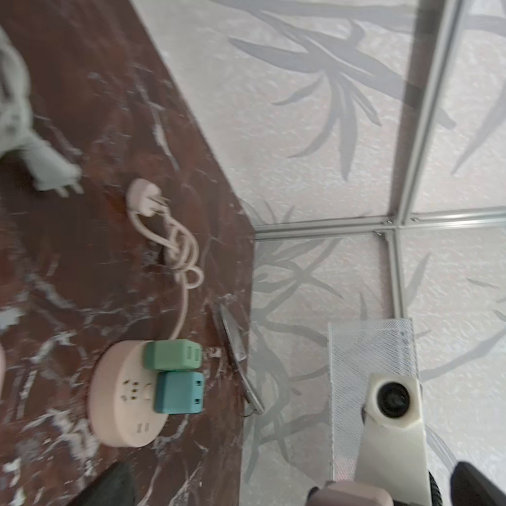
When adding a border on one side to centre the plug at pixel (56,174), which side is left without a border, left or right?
right

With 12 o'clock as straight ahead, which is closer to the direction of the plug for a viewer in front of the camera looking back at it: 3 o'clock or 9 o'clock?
3 o'clock

